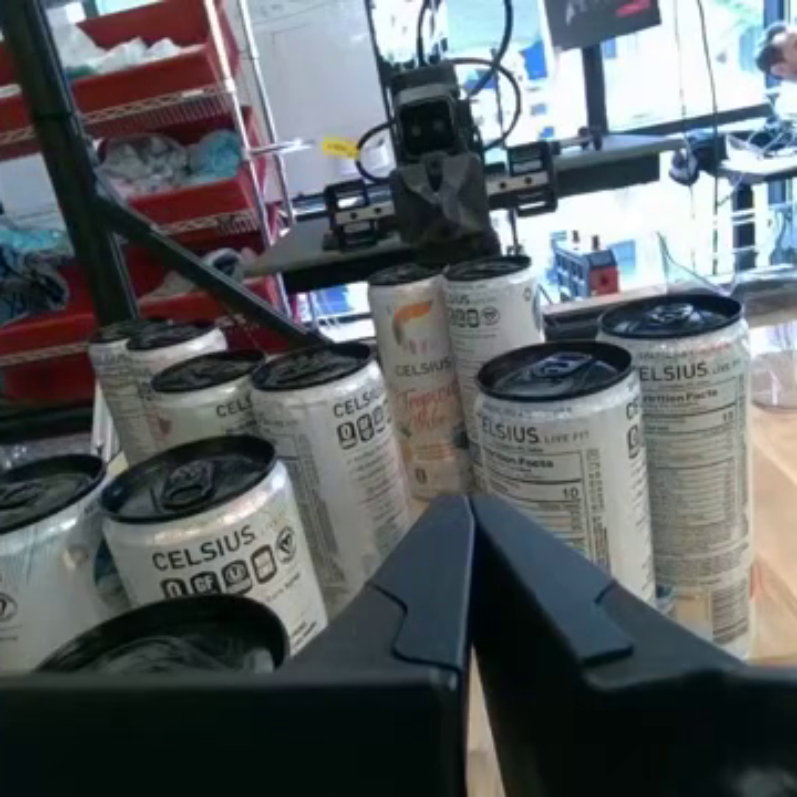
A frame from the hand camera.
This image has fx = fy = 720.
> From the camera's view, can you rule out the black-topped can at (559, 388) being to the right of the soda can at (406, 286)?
No
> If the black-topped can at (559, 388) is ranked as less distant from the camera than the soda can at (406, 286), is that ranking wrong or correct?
Correct
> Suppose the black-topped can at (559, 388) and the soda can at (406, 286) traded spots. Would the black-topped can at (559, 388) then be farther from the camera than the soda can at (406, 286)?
Yes
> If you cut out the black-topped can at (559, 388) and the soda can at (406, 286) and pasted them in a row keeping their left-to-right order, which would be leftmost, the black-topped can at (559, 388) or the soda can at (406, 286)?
The soda can
